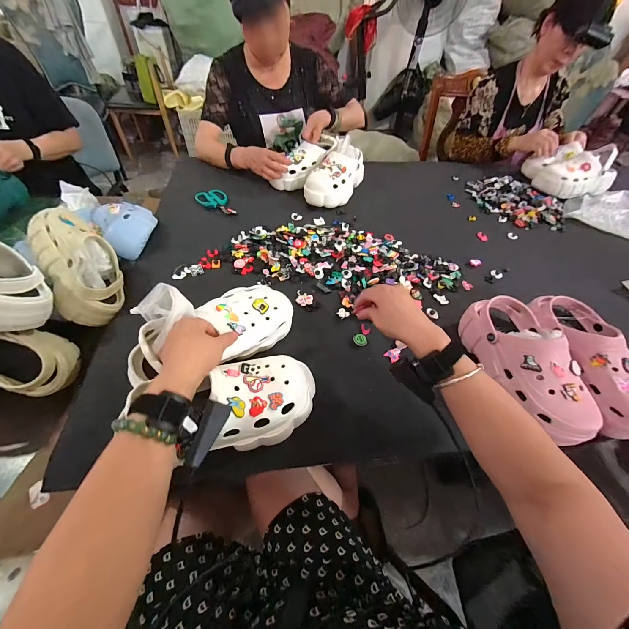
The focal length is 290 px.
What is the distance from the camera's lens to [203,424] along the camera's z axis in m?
0.316

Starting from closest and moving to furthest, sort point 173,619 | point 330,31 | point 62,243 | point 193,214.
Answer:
1. point 173,619
2. point 62,243
3. point 193,214
4. point 330,31

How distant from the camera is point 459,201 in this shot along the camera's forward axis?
0.907 meters

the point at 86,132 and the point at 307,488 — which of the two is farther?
the point at 86,132

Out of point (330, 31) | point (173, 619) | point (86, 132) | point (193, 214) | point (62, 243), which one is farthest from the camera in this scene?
point (330, 31)

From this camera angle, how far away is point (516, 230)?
827 millimetres

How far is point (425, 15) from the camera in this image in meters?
2.001

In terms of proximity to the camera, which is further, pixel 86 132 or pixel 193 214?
pixel 86 132

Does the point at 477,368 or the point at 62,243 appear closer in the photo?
the point at 477,368

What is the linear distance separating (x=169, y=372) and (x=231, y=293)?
8.67 inches

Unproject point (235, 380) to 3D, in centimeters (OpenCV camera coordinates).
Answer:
(-10.9, 9.1, 39.5)

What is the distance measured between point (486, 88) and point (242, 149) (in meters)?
0.952

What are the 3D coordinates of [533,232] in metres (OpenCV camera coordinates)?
(0.628, -0.236, 0.822)

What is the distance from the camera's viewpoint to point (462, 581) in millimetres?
618

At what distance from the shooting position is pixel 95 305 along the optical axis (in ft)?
1.781

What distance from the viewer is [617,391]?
16.85 inches

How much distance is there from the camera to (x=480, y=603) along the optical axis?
0.585 meters

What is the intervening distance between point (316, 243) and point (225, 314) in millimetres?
357

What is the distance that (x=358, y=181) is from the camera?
89.4 centimetres

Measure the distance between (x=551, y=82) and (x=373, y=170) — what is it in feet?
2.686

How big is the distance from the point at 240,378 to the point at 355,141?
1459 mm

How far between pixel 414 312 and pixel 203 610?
0.541 meters

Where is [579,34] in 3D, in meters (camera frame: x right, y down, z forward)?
(0.808, -0.855, 0.873)
